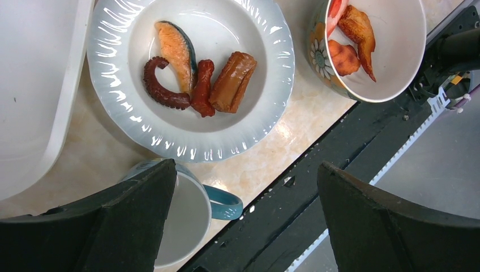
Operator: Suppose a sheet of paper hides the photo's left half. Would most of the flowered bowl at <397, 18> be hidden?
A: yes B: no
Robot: B
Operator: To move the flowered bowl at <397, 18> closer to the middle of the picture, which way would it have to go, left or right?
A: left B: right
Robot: A
